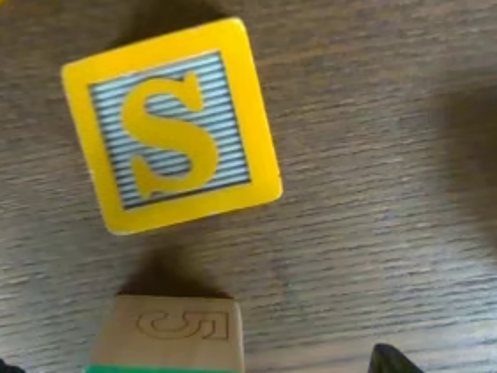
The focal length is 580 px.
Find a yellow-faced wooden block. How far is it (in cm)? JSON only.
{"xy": [163, 94], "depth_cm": 9.5}
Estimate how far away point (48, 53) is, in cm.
12.5
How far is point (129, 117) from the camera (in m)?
0.10
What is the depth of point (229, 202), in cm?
9.9
